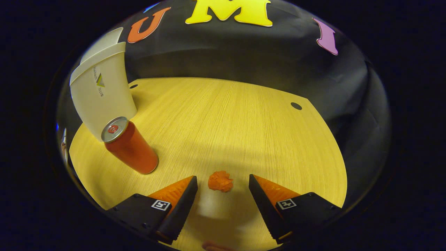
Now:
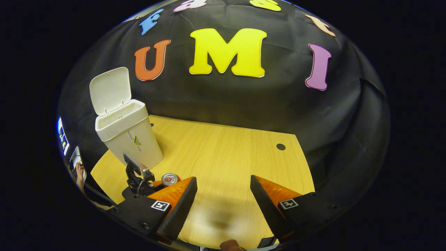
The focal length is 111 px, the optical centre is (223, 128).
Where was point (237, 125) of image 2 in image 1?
[239, 80]
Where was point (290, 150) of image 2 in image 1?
[308, 113]
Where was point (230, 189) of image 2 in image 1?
[235, 158]
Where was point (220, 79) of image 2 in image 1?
[221, 25]
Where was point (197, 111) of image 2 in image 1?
[190, 64]
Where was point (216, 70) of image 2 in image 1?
[216, 18]
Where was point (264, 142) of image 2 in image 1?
[276, 101]
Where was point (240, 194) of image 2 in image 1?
[253, 166]
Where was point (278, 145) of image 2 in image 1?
[293, 106]
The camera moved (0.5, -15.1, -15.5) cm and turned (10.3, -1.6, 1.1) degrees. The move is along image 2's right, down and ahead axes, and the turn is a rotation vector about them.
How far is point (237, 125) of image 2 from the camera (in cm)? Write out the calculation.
Same point in image 1: (239, 80)
Lens distortion: too large to triangulate
Estimated depth ~ 69.2 cm
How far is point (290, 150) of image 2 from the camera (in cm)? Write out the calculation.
Same point in image 1: (308, 113)
Lens distortion: too large to triangulate
Estimated depth ~ 54.1 cm
